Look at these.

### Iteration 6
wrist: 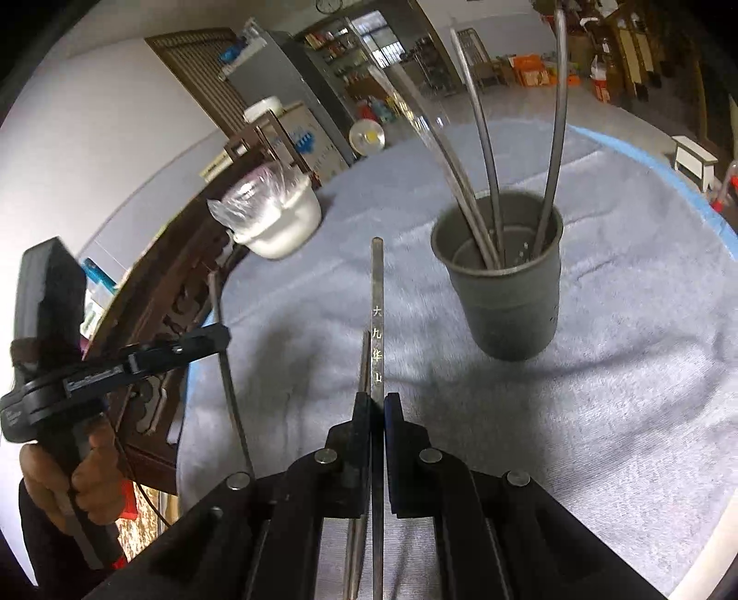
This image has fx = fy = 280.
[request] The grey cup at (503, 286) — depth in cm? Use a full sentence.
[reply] The grey cup at (503, 286) sits 13.5 cm from the camera.
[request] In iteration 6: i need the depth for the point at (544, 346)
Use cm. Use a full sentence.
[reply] Relative to the camera, the point at (544, 346) sits at a depth of 18.3 cm.

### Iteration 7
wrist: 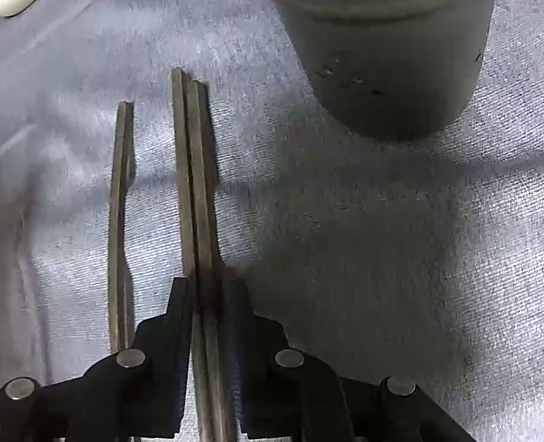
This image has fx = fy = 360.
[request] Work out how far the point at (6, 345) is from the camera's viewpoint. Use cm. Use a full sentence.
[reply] From the lens, the point at (6, 345) is about 17.6 cm away.
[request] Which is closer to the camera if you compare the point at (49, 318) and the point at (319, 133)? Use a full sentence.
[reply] Between the point at (49, 318) and the point at (319, 133), the one more in the foreground is the point at (319, 133).
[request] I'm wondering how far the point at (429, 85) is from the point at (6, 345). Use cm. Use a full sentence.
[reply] A straight line from the point at (6, 345) to the point at (429, 85) would be 25.9 cm long.

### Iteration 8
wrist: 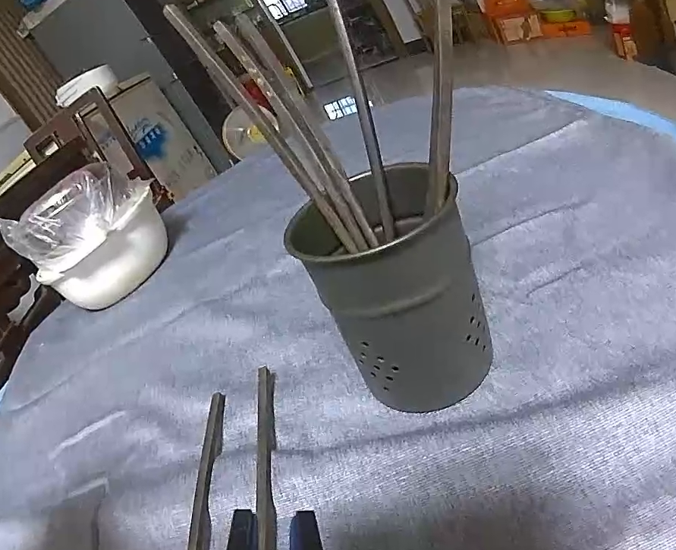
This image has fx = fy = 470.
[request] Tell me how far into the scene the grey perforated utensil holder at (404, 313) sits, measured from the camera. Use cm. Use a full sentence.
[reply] The distance between the lens and the grey perforated utensil holder at (404, 313) is 19.3 cm.
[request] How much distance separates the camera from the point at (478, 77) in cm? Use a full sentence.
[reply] The camera is separated from the point at (478, 77) by 292.0 cm.

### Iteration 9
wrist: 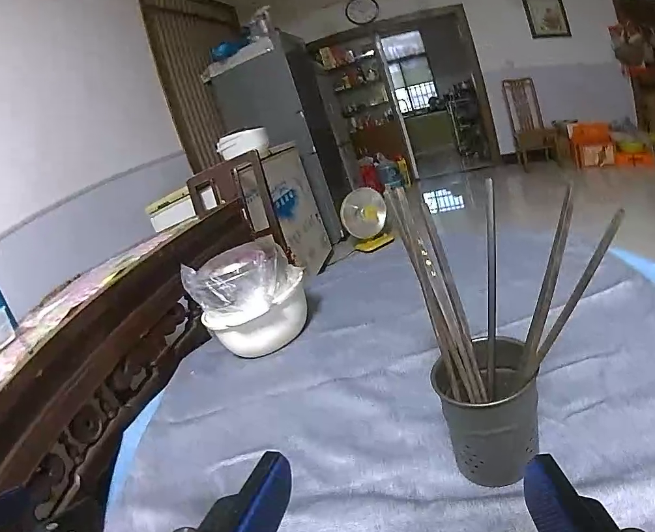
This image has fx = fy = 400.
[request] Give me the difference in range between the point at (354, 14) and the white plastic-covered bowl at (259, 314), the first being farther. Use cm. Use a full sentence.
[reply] The range offset of the point at (354, 14) beyond the white plastic-covered bowl at (259, 314) is 343.0 cm.
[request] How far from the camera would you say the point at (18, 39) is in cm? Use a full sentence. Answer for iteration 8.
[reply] The point at (18, 39) sits 221.8 cm from the camera.
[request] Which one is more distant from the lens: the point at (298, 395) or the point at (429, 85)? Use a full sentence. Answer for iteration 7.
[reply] Depth comparison of the point at (298, 395) and the point at (429, 85): the farther is the point at (429, 85).
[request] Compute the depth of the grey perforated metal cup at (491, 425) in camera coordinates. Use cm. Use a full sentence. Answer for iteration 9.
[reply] The estimated depth of the grey perforated metal cup at (491, 425) from the camera is 24.1 cm.
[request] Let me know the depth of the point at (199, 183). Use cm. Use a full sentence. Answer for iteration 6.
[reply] The point at (199, 183) sits 156.3 cm from the camera.
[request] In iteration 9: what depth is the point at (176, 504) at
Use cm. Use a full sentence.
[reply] The depth of the point at (176, 504) is 37.4 cm.
